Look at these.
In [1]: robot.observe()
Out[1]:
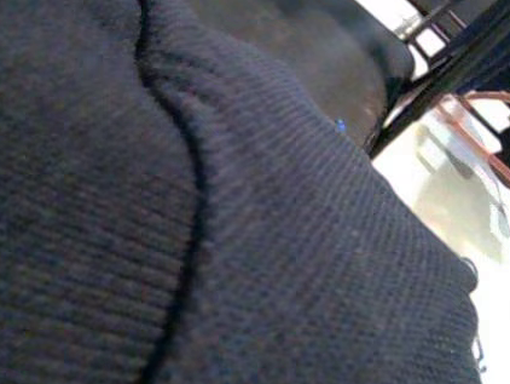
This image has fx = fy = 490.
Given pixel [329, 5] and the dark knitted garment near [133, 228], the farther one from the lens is pixel [329, 5].
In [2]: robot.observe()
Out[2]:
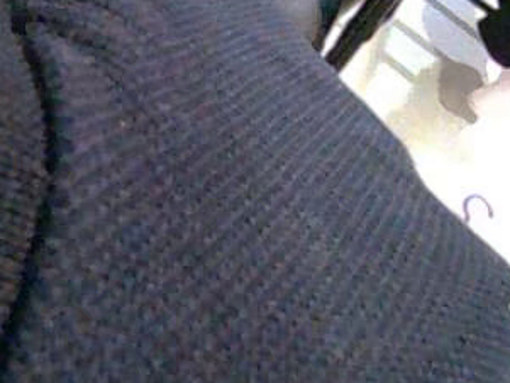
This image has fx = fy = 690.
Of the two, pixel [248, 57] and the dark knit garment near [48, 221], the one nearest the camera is the dark knit garment near [48, 221].
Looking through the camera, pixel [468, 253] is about 9.3 cm away.
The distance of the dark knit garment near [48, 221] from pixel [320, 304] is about 2.8 cm.
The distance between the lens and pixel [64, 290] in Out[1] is 6.2 cm.
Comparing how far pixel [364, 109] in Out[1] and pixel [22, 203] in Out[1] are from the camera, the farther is pixel [364, 109] in Out[1].
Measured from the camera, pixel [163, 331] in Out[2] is 6.5 cm away.
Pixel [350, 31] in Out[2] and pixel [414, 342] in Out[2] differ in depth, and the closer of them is pixel [414, 342] in Out[2].
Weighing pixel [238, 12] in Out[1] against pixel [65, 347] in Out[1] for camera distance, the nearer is pixel [65, 347] in Out[1].
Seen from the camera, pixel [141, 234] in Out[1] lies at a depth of 6.8 cm.
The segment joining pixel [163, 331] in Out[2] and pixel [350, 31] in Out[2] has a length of 60.6 cm.
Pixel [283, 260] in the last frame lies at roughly 7.0 cm from the camera.
